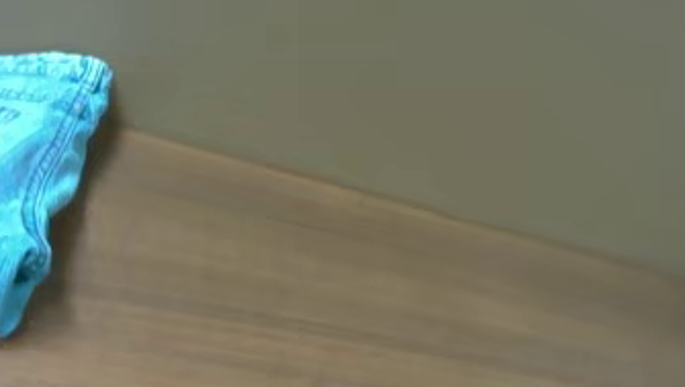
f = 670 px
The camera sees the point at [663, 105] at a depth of 24 in.
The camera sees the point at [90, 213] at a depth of 19 in.
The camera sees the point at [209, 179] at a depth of 23 in.
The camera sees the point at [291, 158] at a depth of 25 in.
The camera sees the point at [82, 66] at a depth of 22 in.
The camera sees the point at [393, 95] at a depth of 24 in.
